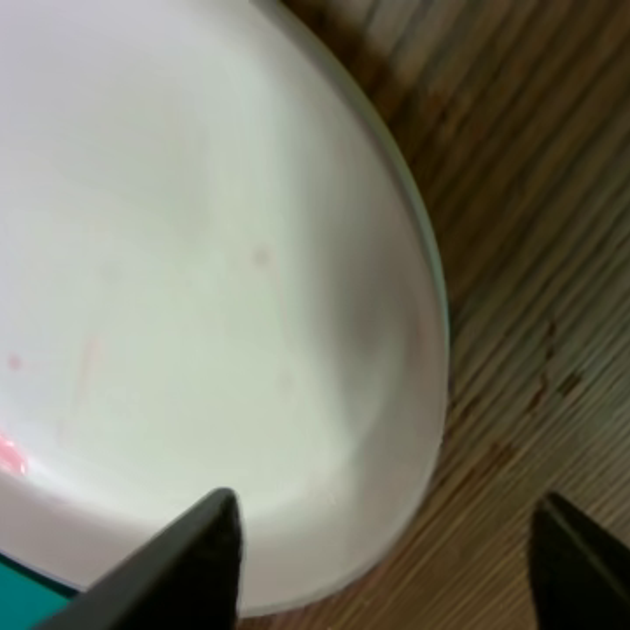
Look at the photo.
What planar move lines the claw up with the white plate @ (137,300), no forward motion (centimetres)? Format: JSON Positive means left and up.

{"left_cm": 6.6, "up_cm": 1.2}

